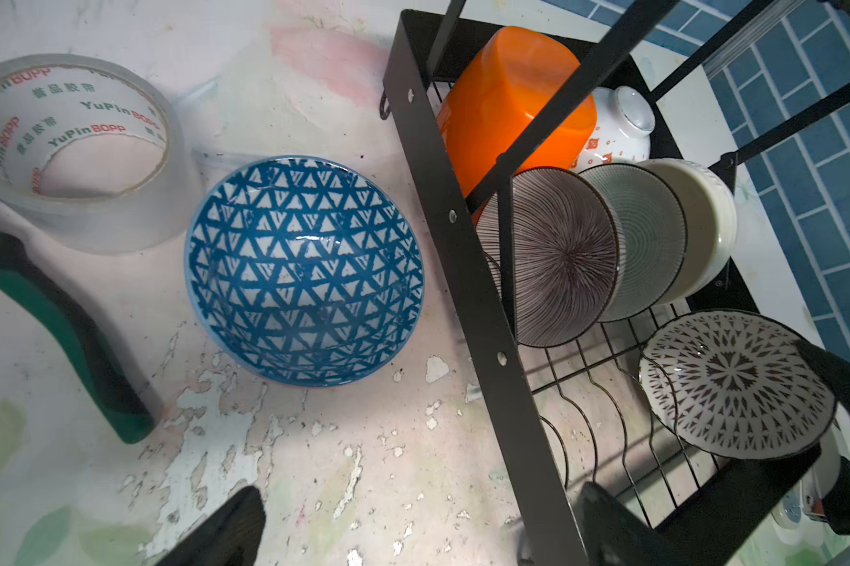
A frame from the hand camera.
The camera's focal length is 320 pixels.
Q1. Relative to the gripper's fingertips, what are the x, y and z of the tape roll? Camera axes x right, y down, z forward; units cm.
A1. [-20.7, -16.4, 8.8]

